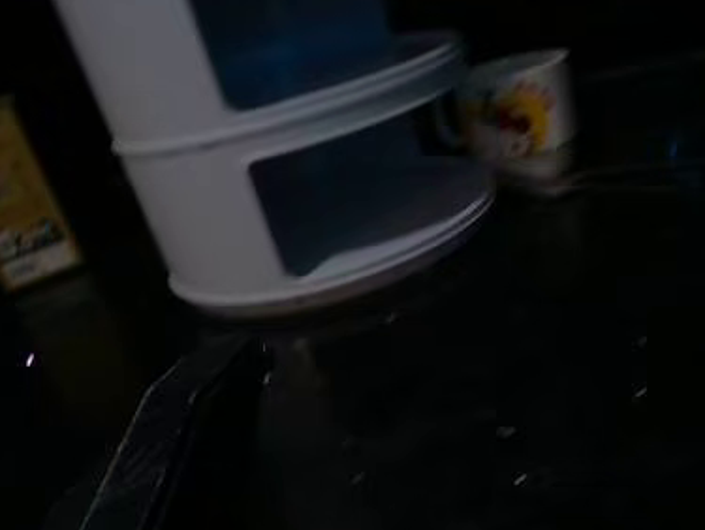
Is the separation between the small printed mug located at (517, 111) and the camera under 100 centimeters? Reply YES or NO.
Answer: YES.
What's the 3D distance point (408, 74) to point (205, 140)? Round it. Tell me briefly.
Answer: About 12 centimeters, straight-line.
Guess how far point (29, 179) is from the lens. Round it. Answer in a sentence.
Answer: The camera is 65 centimeters from point (29, 179).
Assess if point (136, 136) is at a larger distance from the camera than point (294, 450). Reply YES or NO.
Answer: YES.
